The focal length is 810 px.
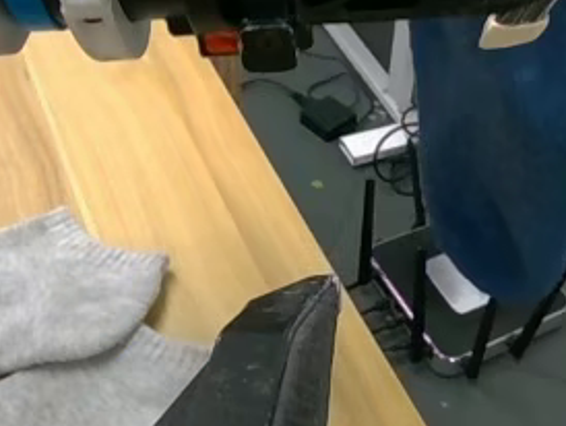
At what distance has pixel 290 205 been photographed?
44.7cm

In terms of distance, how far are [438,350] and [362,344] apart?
73.4 centimetres

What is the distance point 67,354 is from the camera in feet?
1.21

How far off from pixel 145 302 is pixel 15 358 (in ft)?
0.19

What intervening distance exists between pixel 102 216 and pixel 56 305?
6.5 cm

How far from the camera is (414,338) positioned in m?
1.09

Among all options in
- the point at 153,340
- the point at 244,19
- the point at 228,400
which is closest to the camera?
the point at 228,400

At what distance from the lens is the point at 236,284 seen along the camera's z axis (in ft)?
1.34

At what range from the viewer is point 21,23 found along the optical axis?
208 mm

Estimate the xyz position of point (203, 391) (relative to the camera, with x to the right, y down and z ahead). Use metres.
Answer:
(-0.007, 0.016, 0.076)

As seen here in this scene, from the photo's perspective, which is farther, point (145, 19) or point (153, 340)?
point (153, 340)

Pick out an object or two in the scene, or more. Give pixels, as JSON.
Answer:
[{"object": "blue sock", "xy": [517, 131]}]

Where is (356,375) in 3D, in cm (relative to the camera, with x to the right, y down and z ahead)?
(3.4, 7.4, 37.3)

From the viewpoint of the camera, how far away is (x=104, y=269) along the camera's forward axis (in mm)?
404

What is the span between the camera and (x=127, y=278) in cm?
39.7

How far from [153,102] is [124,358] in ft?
0.63

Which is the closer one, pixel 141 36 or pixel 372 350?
pixel 141 36

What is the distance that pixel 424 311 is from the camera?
109.2 centimetres
